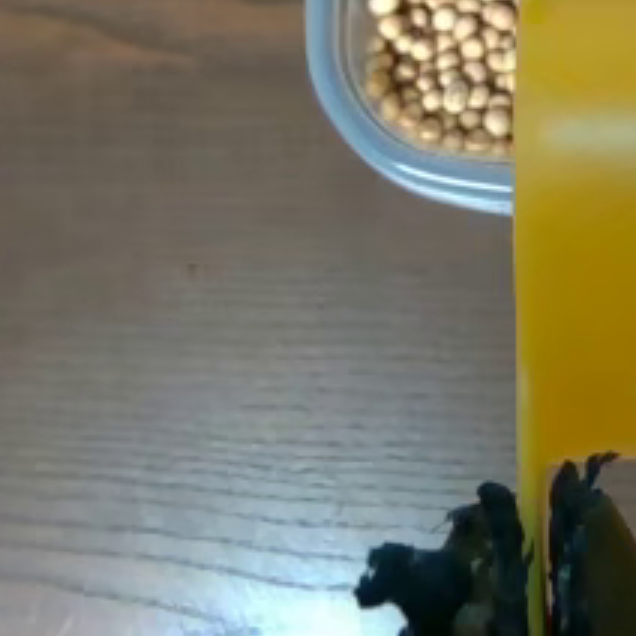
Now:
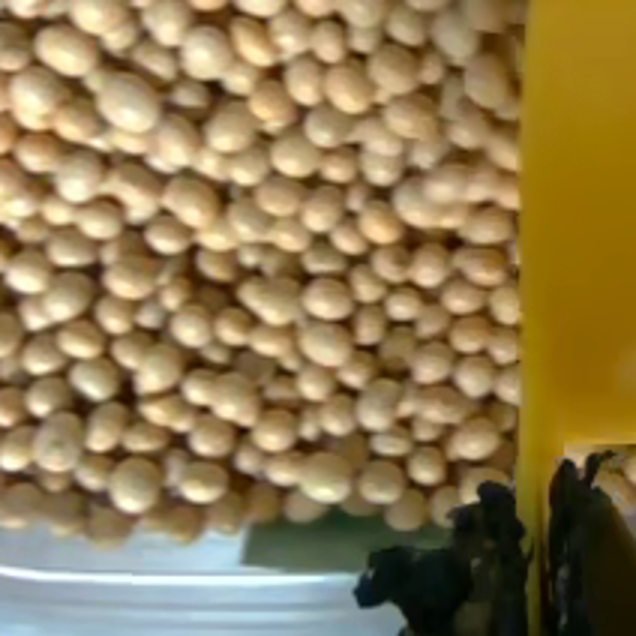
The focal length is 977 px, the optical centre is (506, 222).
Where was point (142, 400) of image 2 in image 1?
[500, 82]
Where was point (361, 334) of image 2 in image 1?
hidden
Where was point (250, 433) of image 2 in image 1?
hidden
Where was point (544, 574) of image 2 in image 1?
on the gripper
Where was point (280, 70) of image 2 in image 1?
out of view
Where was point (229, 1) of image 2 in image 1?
out of view
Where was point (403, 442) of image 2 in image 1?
out of view
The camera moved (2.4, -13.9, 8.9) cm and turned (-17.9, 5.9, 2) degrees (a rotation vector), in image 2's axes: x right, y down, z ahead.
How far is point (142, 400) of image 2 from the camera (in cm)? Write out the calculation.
Same point in image 1: (500, 82)
Lens distortion: small
Corrected for the turn = (500, 82) rotated by (17.9, -5.9, -2) degrees = (381, -256)
Disparity in y = -256 - 400 = -656 px
Pixels from centre = -256 - 222 = -478 px
Depth = (focal length * move down - pixels from centre * move ahead) / disparity = (977 * (-13.9) - (-478) * 8.9) / (-656) = (-13580.3 - (-4254.2)) / (-656) = -9326.1 / (-656) = 14.2 cm
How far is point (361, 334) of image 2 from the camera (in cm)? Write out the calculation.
Same point in image 1: hidden, so can't triangulate
Depth by eye ≈ 14.3 cm
